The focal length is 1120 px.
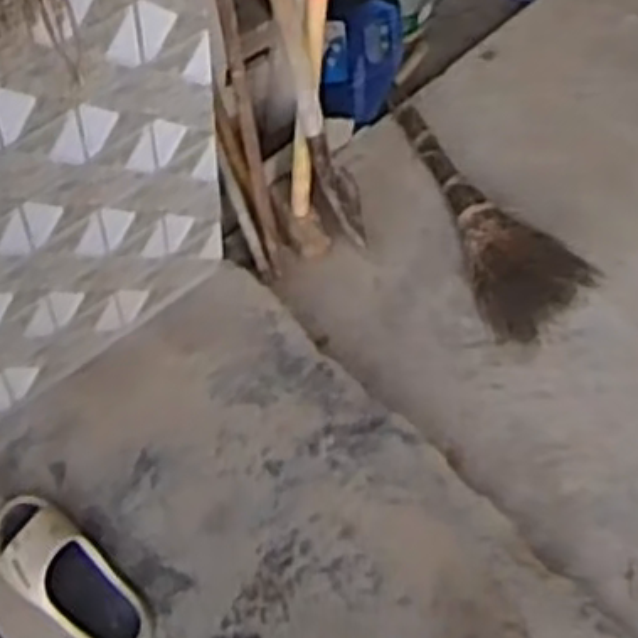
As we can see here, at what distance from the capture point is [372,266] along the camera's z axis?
1.900 meters

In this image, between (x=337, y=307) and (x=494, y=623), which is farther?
(x=337, y=307)

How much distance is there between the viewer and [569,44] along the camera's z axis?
2148 mm

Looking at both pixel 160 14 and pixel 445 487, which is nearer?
pixel 160 14

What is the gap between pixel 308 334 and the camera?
5.649 feet

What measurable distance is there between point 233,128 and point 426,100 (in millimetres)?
558

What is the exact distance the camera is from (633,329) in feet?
6.205

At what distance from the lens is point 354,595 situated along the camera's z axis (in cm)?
152.7

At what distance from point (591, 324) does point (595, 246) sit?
0.583 ft

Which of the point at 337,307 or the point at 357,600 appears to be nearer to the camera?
the point at 357,600

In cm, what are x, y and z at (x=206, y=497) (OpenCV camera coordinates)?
(-15.7, 24.6, 156.3)

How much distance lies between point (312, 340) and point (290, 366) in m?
0.061

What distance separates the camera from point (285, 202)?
186.5cm

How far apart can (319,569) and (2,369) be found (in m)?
0.505

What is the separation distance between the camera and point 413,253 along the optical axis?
1.947 meters

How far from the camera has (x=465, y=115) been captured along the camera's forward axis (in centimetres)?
206.4

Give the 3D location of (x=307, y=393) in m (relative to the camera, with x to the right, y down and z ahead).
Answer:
(-0.019, 0.107, 1.656)

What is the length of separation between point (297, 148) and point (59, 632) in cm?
80.3

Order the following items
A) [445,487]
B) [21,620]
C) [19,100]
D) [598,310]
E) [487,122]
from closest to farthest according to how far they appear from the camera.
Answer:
1. [19,100]
2. [21,620]
3. [445,487]
4. [598,310]
5. [487,122]

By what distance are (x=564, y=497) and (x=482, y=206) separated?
494mm

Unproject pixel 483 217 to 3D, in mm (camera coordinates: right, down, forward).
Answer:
(271, -169, 1884)

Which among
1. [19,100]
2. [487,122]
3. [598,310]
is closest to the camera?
[19,100]

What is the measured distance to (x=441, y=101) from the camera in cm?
207.8
